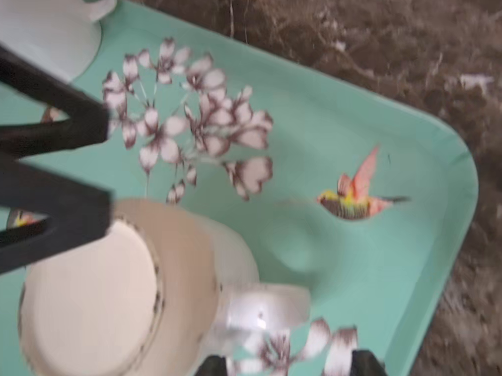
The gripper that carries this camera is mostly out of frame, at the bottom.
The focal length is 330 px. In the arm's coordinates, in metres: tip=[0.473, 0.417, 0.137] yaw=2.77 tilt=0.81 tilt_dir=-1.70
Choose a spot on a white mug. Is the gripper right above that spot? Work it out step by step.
White mug: pixel (14, 3)
Spot straight below the gripper: (331, 329)
Offset right in the image ≈ -0.200 m
Offset up in the image ≈ 0.198 m
Image right, in the arm's axes = (cos(yaw), sin(yaw)) = (cos(2.77), sin(2.77)) = (-0.932, 0.363)
Image up, in the arm's axes = (-sin(yaw), cos(yaw)) = (-0.363, -0.932)
Move = offset right · image right + offset up · image up = -0.200 · (-0.932, 0.363) + 0.198 · (-0.363, -0.932) = (0.115, -0.257) m
New position = tip + move = (0.473, 0.417) + (0.115, -0.257) = (0.588, 0.160) m
Distance to move = √(0.115² + (-0.257)²) = 0.282 m
Lined up (within 0.02 m)? 0.282 ≥ 0.02, so no
